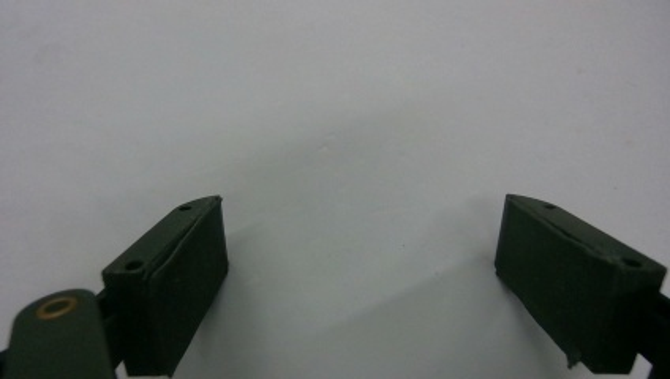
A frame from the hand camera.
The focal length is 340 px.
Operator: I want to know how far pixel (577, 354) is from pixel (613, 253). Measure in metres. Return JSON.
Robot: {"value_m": 0.022}
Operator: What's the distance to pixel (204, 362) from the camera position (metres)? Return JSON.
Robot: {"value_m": 0.091}
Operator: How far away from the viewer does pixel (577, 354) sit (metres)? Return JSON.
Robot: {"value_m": 0.066}
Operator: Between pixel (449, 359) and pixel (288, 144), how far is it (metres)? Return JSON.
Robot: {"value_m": 0.086}
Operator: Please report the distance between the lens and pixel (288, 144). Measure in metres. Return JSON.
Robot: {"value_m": 0.126}
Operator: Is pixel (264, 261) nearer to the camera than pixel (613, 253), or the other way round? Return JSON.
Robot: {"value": "pixel (613, 253)"}
